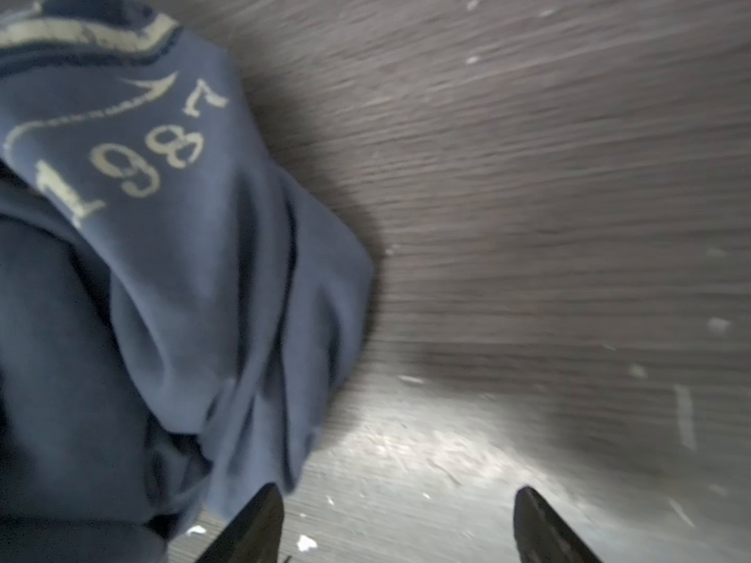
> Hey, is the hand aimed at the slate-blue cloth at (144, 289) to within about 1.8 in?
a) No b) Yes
a
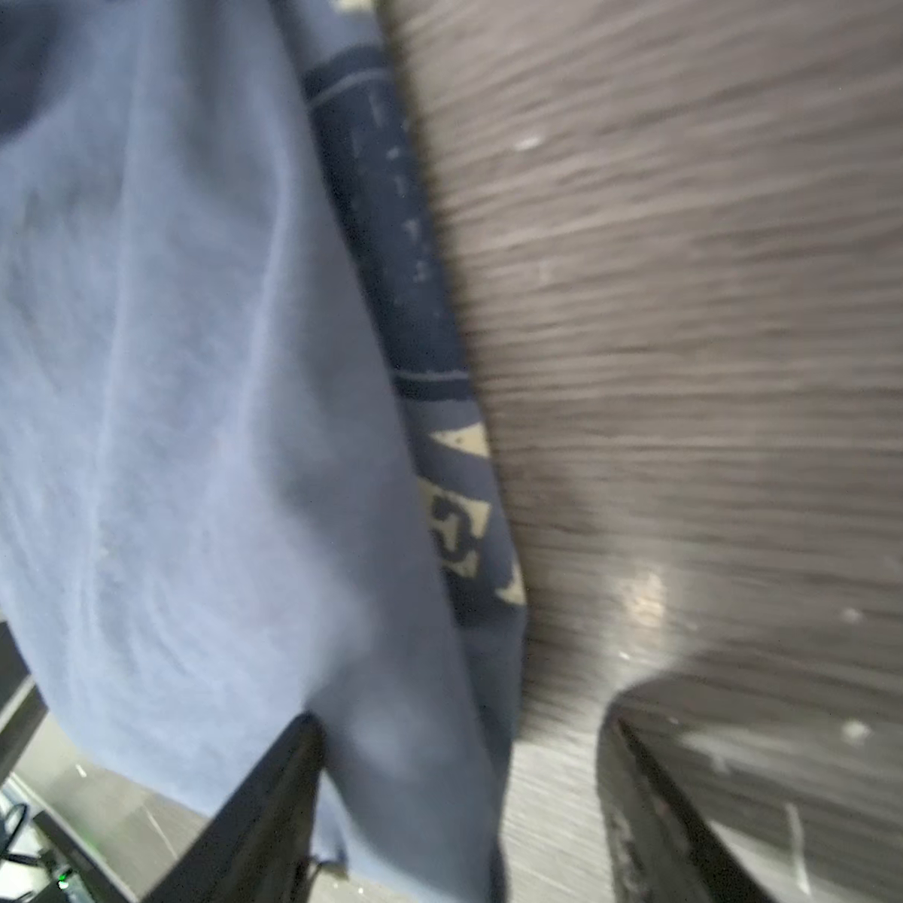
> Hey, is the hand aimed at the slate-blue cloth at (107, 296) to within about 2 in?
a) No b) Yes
a
